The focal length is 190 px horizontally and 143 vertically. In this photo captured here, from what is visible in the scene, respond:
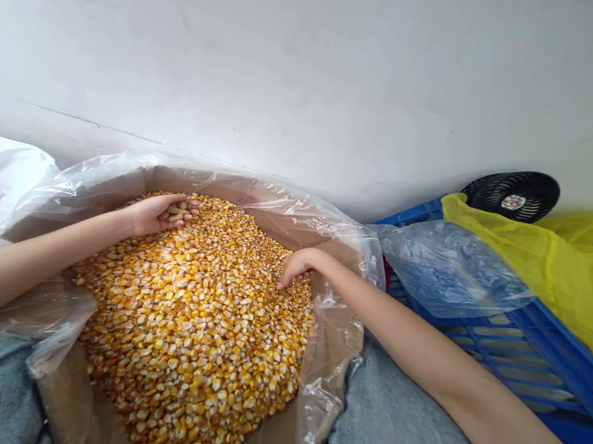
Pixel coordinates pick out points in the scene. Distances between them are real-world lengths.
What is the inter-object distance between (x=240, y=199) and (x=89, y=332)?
35.4 cm

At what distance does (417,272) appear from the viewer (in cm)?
42.6

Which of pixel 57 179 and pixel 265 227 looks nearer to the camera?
pixel 57 179

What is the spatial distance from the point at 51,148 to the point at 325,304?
1.985ft

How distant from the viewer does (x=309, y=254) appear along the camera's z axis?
32.3cm

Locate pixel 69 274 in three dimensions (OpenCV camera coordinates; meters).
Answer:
(-0.279, 0.090, 0.178)

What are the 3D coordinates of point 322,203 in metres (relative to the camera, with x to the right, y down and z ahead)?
(0.047, -0.050, 0.417)

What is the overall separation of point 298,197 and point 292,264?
0.17 meters

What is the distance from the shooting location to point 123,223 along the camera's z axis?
185 millimetres

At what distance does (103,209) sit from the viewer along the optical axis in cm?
20.3

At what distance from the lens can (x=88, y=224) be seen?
157mm

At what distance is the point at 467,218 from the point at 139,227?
50.7 centimetres

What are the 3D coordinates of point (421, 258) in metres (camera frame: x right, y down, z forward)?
(0.219, 0.089, 0.438)

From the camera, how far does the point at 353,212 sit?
565 millimetres

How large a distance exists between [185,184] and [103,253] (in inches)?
7.36

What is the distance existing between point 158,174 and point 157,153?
0.255 ft

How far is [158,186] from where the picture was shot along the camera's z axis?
0.917 feet

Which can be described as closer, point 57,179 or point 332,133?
point 57,179

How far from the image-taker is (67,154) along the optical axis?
0.26 metres

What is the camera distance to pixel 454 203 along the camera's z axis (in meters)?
0.41
